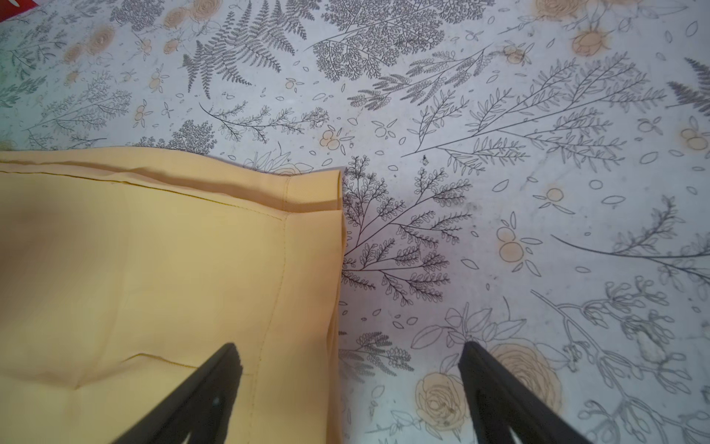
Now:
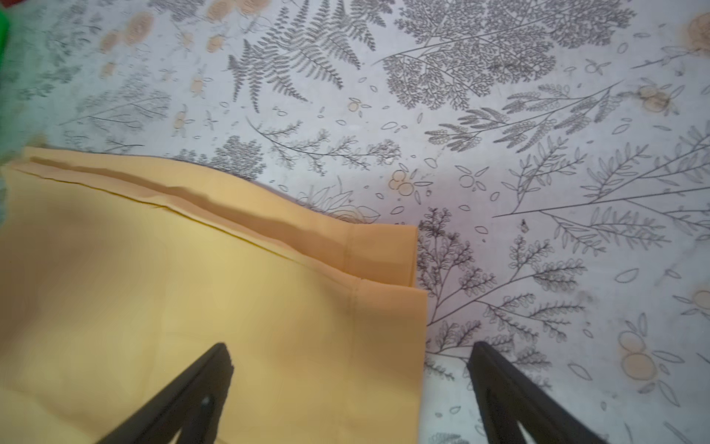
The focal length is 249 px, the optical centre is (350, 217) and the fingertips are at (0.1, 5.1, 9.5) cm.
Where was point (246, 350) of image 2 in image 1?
[196, 291]
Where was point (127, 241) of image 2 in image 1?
[89, 217]
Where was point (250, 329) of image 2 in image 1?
[202, 274]
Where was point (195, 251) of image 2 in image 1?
[152, 215]
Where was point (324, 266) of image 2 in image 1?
[261, 206]
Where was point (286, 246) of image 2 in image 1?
[229, 197]
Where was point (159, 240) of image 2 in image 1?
[119, 212]
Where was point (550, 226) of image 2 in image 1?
[444, 157]
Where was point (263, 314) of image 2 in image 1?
[213, 258]
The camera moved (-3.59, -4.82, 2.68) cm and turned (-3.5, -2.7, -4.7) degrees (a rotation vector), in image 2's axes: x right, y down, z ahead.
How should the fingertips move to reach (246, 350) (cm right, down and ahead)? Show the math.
Same point in image 1: (196, 291)
Lens distortion: small
Without the rotation = (196, 291) rotated by (3.5, 2.7, 4.7) degrees = (209, 261)
Parallax in y = 261 − 350 = -89 px
Pixels from centre = 261 − 217 = 44 px
Depth = (focal length × move down − pixels from centre × move ahead) ÷ parallax = (249 × (-4.82) − 44 × 2.68) ÷ (-89) = (-1200.18 − 117.92) ÷ (-89) = -1318.1 ÷ (-89) = 14.8 cm
Right of the camera ≈ -6.2 cm
Down from the camera ≈ 7.4 cm
Offset = (right, down, depth) − fingertips = (-6.2, 7.4, 14.8) − (0.1, 5.1, 9.5) = (-6.3, 2.3, 5.3) cm
Between the fingers? no
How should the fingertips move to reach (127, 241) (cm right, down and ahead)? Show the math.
Same point in image 1: (89, 217)
Lens distortion: small
Without the rotation = (89, 217) rotated by (3.5, 2.7, 4.7) degrees = (113, 182)
Parallax in y = 182 − 241 = -59 px
Pixels from centre = 182 − 217 = -35 px
Depth = (focal length × move down − pixels from centre × move ahead) ÷ parallax = (249 × (-4.82) − (-35) × 2.68) ÷ (-59) = (-1200.18 − (-93.8)) ÷ (-59) = -1106.38 ÷ (-59) = 18.8 cm
Right of the camera ≈ -16.9 cm
Down from the camera ≈ 1.6 cm
Offset = (right, down, depth) − fingertips = (-16.9, 1.6, 18.8) − (0.1, 5.1, 9.5) = (-17.0, -3.5, 9.3) cm
Between the fingers? no
